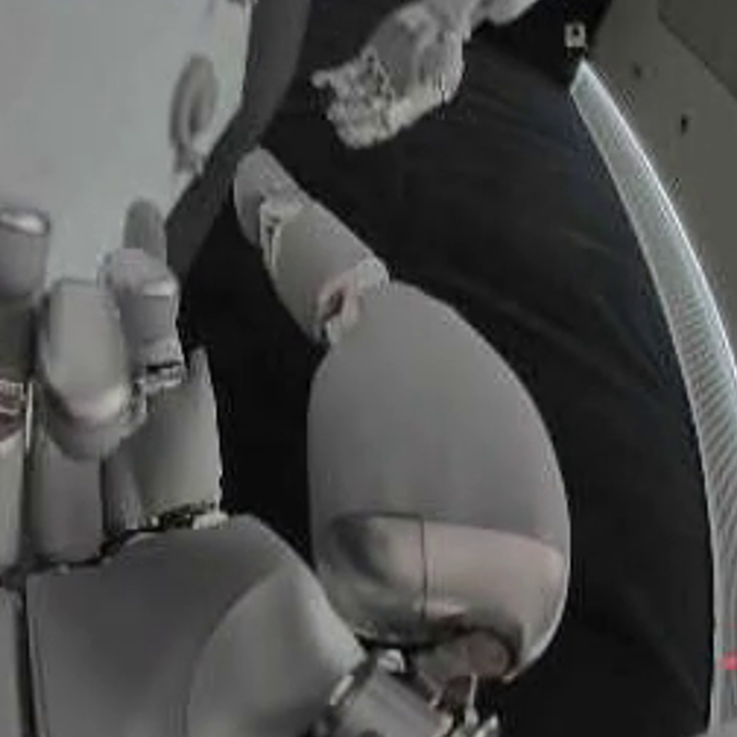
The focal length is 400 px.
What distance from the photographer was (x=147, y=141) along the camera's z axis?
199 mm

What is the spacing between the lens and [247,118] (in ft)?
1.468

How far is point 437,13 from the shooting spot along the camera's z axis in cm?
34.5

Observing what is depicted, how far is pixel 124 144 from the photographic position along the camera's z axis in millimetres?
171

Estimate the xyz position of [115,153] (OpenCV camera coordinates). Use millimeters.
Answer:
(-130, -92, 164)

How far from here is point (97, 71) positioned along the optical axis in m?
0.121

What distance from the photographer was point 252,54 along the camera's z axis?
373 mm

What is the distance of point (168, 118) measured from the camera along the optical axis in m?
0.216

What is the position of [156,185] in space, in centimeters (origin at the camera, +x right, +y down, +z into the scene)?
(-14.6, -10.4, 23.6)

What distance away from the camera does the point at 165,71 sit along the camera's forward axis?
0.615 ft

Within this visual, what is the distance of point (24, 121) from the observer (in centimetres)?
8.7

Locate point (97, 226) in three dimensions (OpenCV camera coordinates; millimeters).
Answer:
(-145, -61, 172)
